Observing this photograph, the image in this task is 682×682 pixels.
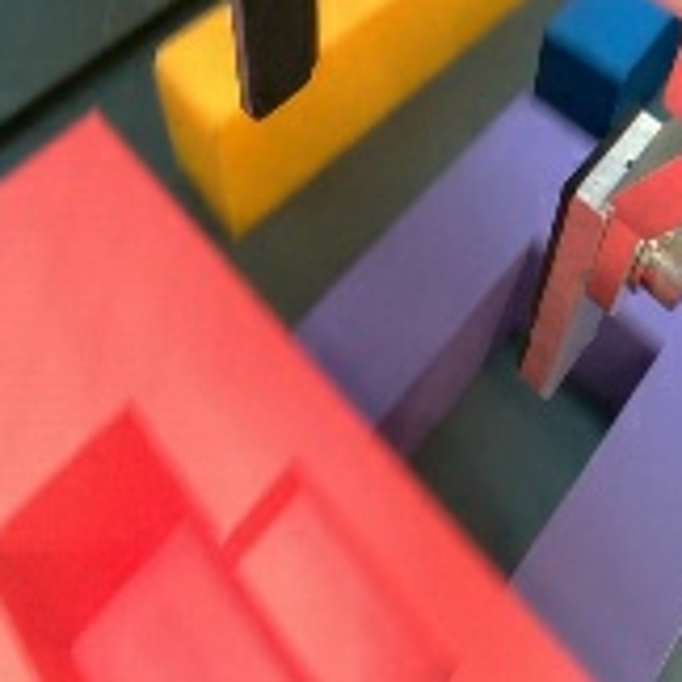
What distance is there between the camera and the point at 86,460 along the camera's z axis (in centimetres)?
13.3

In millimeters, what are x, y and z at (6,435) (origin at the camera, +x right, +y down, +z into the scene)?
(-66, 14, 131)

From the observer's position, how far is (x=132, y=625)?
6.35 inches

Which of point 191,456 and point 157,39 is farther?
point 157,39

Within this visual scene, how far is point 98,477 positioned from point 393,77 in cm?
15.6

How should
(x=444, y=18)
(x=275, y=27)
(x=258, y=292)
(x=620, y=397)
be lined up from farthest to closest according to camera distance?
(x=444, y=18), (x=258, y=292), (x=620, y=397), (x=275, y=27)

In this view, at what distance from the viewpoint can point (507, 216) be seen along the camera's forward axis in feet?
0.597

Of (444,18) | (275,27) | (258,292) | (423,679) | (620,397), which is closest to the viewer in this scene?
(423,679)

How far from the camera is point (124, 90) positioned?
0.262 meters

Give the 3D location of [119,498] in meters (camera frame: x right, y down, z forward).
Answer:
(-0.049, 0.026, 0.147)

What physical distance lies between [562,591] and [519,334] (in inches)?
3.04

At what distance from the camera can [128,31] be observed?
0.913 feet

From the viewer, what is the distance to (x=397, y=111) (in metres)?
0.248

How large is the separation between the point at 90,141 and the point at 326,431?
8.9cm

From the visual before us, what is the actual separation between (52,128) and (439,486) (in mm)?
181

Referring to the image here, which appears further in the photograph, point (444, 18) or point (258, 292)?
point (444, 18)

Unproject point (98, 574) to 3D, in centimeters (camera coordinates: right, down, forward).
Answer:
(-5.6, 4.1, 15.4)

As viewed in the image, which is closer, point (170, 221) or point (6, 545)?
point (6, 545)

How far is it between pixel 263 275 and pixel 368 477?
104mm

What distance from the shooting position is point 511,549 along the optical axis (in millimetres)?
171

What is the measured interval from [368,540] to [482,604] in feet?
0.069

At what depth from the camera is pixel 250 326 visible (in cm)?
14.0

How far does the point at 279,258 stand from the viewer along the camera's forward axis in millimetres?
219
